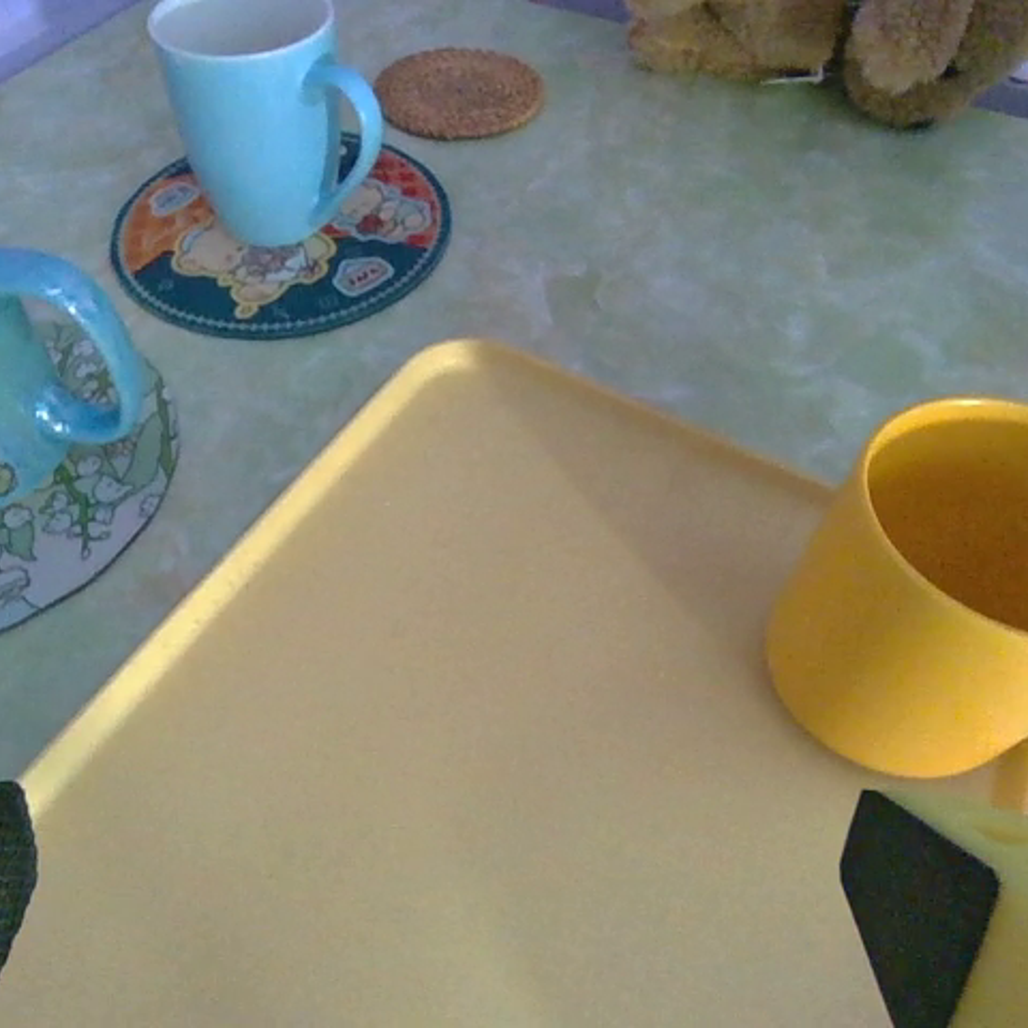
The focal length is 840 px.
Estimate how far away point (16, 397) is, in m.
0.310
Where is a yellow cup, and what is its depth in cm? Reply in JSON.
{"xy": [941, 626], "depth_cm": 20.5}
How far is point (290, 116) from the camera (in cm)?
37.6
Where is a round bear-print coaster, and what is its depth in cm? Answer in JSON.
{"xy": [213, 283], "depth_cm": 42.5}
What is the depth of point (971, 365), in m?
0.383
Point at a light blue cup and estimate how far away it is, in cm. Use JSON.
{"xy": [255, 80], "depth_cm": 35.8}
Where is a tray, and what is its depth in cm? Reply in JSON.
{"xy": [455, 759], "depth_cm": 27.7}
